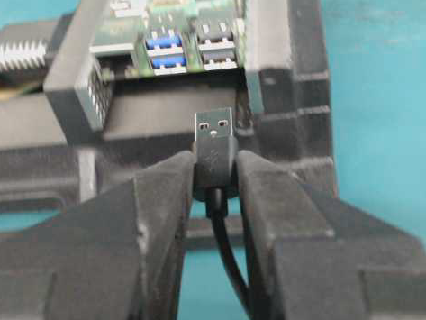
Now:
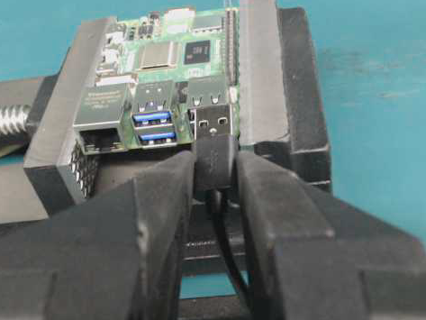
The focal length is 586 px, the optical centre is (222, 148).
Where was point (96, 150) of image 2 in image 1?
[111, 73]
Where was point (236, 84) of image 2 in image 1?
[243, 17]
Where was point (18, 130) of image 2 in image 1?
[38, 64]
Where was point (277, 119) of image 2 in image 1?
[281, 47]
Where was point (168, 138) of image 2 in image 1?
[178, 63]
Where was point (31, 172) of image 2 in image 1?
[50, 95]
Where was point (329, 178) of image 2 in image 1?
[328, 105]
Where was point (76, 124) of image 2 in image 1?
[92, 48]
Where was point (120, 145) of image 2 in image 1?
[133, 69]
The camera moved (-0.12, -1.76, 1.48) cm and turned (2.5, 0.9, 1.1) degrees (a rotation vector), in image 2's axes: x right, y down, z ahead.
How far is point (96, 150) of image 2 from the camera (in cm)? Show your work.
Match in image 1: (111, 73)
Lens distortion: small
Corrected for the turn = (111, 73) rotated by (-2.5, -0.9, -1.1) degrees = (101, 101)
Shift in y = 101 - 150 = -49 px
Pixels from centre = 101 - 148 = -47 px
Depth = (focal length * move down - pixels from centre * move ahead) / shift = (586 * (-1.76) - (-47) * 1.48) / (-49) = (-1031.36 - (-69.56)) / (-49) = -961.8 / (-49) = 19.6 cm
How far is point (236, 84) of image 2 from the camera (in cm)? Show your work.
Match in image 1: (243, 17)
Lens distortion: small
Corrected for the turn = (243, 17) rotated by (-2.5, -0.9, -1.1) degrees = (231, 43)
Shift in y = 43 - 84 = -41 px
Pixels from centre = 43 - 148 = -105 px
Depth = (focal length * move down - pixels from centre * move ahead) / shift = (586 * (-1.76) - (-105) * 1.48) / (-41) = (-1031.36 - (-155.4)) / (-41) = -875.96 / (-41) = 21.4 cm
